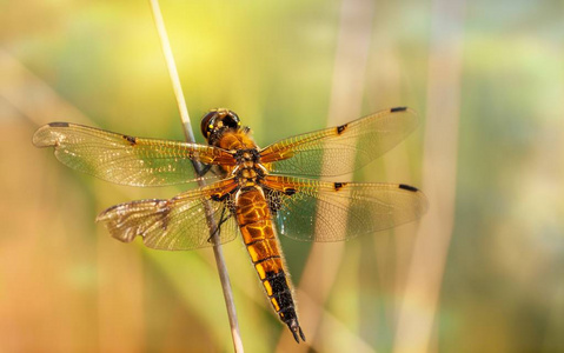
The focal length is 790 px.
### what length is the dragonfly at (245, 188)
2.9 in

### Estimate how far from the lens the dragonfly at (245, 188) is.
5.8 in

